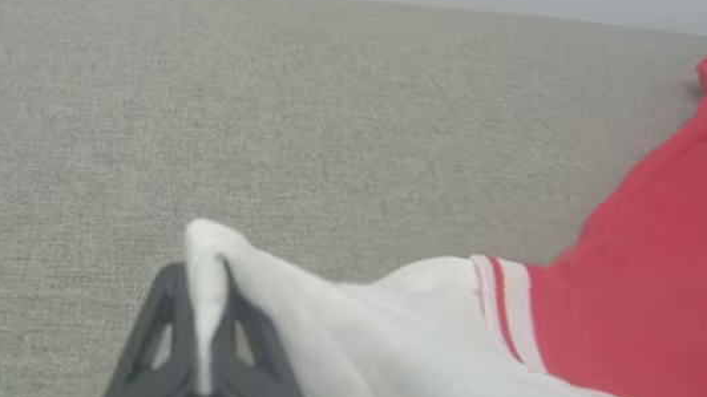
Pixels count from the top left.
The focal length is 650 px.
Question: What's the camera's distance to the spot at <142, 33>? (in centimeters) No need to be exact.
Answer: 35

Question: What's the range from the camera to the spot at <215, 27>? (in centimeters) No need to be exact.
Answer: 38

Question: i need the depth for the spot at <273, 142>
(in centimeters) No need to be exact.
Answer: 28

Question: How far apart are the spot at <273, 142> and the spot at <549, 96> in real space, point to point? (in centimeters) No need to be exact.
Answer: 16

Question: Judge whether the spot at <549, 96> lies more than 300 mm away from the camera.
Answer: Yes.

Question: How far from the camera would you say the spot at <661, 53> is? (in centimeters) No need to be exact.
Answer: 46

